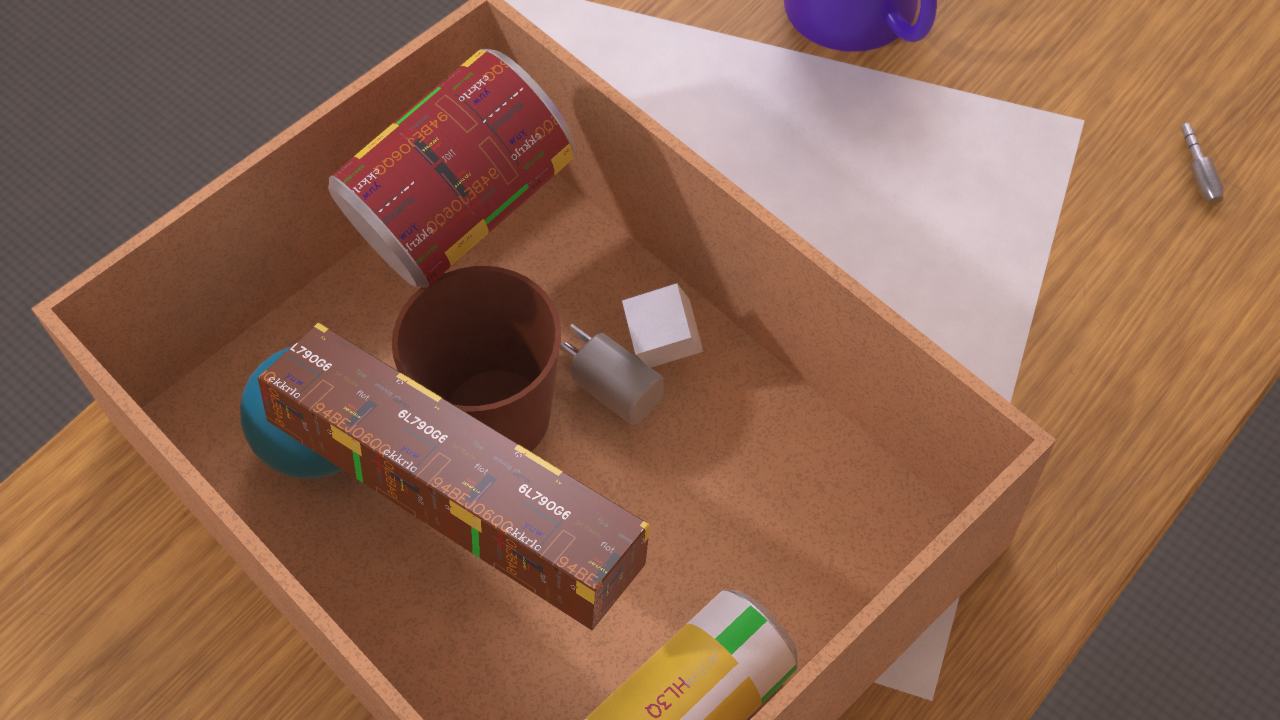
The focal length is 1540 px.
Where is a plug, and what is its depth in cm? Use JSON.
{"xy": [1203, 169], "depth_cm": 91.5}
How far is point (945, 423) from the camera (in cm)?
76.6
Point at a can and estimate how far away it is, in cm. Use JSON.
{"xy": [453, 166], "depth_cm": 75.9}
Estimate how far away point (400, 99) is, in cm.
85.8
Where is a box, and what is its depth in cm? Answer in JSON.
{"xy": [456, 474], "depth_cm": 71.7}
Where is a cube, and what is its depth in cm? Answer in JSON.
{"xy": [662, 325], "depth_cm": 81.8}
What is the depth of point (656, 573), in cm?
80.8
